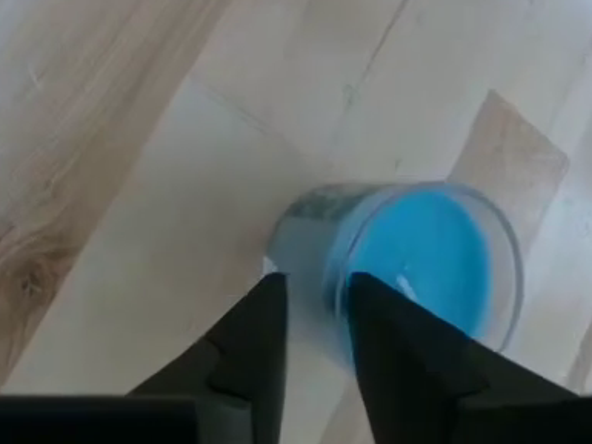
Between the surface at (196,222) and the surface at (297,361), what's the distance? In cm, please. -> approx. 5.3 centimeters
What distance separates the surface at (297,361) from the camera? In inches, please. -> approx. 6.0 inches
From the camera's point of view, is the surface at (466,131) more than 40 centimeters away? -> no
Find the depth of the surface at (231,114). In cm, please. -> approx. 13.6 centimeters
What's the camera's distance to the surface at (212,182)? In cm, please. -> approx. 13.6 centimeters
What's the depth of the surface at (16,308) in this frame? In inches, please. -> approx. 4.7 inches
